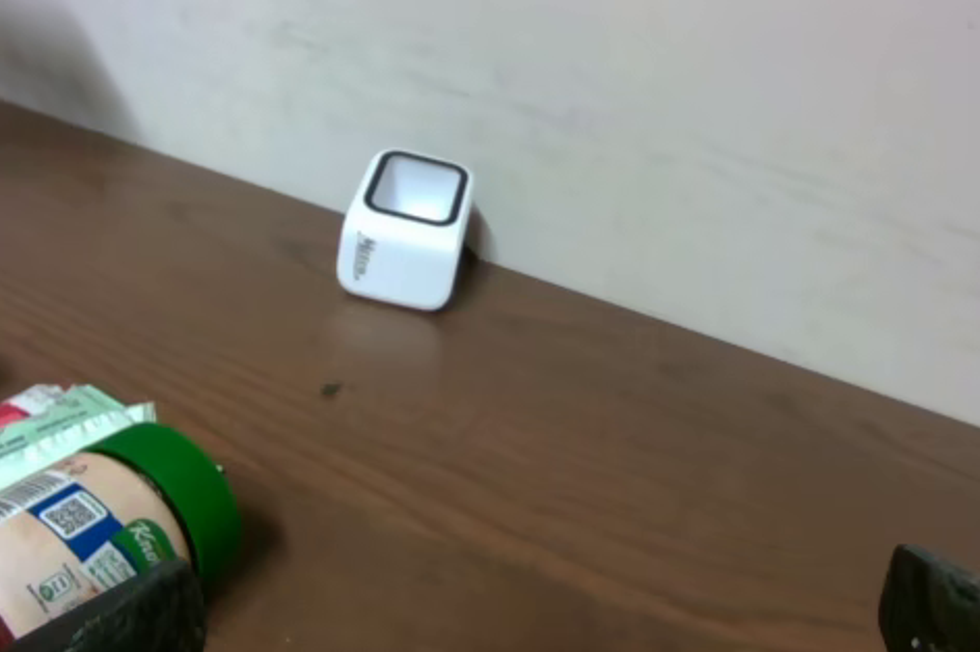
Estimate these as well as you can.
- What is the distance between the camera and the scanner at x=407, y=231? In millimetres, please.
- approx. 474mm
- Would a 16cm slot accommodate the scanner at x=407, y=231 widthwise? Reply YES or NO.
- YES
